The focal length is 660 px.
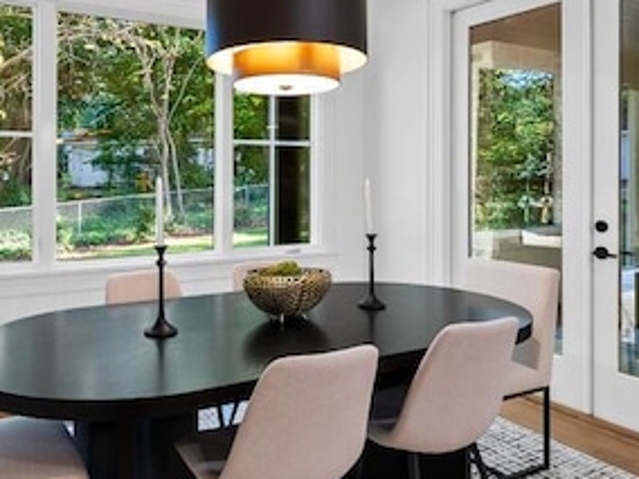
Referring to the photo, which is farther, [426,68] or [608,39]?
[426,68]

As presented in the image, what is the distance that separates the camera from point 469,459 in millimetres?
2565

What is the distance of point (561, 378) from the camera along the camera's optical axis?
3.68 metres

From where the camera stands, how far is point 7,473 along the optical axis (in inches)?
63.6

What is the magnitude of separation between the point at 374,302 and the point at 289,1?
115 cm

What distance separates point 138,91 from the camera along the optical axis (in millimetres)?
3867

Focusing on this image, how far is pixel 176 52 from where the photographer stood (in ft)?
13.1

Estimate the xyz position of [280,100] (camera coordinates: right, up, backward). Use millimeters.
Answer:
(-290, 969, -4495)

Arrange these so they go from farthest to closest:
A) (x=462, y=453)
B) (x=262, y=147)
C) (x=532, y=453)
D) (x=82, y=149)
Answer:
(x=262, y=147) → (x=82, y=149) → (x=532, y=453) → (x=462, y=453)

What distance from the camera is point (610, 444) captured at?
10.6 ft

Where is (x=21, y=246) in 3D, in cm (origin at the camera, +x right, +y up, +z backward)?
(-165, -4, -348)

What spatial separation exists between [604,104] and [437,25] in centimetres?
116

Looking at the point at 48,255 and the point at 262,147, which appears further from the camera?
the point at 262,147

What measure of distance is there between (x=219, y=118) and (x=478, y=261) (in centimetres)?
188

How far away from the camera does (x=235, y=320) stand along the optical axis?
7.46ft

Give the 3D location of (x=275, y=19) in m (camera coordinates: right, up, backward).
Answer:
(-0.14, 0.67, -1.97)

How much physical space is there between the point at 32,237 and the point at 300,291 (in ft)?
6.62

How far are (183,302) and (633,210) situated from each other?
2.18 metres

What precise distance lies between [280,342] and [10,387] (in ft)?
2.58

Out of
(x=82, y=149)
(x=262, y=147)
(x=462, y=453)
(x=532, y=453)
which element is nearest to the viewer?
(x=462, y=453)

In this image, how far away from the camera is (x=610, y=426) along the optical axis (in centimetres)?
345

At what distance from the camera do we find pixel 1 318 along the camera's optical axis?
11.0 ft
